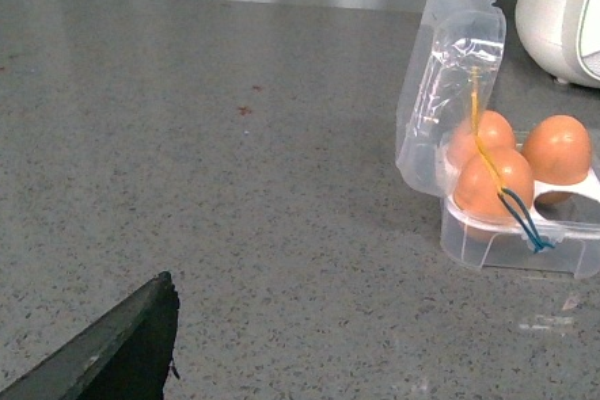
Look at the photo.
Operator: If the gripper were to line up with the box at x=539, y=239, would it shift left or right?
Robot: right
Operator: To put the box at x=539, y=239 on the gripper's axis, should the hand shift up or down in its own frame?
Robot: down
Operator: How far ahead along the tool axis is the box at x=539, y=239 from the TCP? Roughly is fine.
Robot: 0.14 meters
